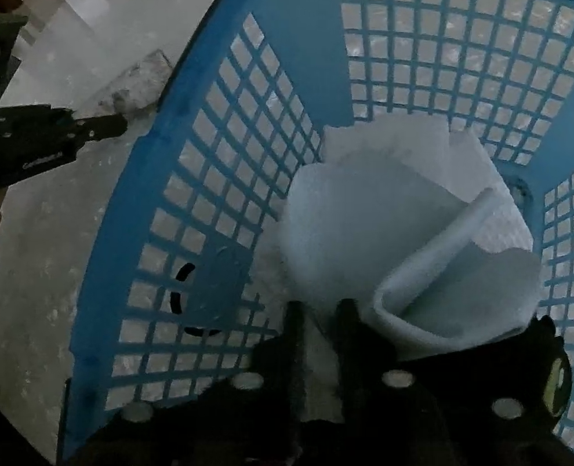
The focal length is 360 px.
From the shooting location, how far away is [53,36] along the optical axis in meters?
0.405

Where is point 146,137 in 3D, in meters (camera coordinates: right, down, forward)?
(-0.042, -0.027, 0.095)

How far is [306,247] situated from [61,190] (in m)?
0.274

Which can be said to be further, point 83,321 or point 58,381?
point 58,381

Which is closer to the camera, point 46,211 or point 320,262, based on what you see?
point 320,262

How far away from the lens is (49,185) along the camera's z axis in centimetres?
29.7

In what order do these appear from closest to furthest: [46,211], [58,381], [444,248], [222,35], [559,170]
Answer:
[222,35], [444,248], [559,170], [58,381], [46,211]

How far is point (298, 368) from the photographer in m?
0.089

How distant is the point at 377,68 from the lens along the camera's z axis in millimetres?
162

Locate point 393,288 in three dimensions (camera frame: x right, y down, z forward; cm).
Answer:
(3.9, 2.1, 12.5)

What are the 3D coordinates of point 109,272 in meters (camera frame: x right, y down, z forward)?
(-0.048, 0.011, 0.086)

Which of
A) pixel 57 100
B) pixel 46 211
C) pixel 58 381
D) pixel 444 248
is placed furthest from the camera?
pixel 57 100

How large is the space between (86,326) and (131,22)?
398 mm

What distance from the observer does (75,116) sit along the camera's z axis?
0.308 metres

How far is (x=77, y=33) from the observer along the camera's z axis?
376 millimetres

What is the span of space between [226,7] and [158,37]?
267 mm

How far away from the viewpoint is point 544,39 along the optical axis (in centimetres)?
10.3

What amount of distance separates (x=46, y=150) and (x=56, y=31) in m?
0.410

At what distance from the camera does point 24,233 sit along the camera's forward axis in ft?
0.959

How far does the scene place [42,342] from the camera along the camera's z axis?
25.2cm

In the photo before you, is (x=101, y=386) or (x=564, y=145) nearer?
(x=101, y=386)

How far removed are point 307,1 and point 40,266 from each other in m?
0.309
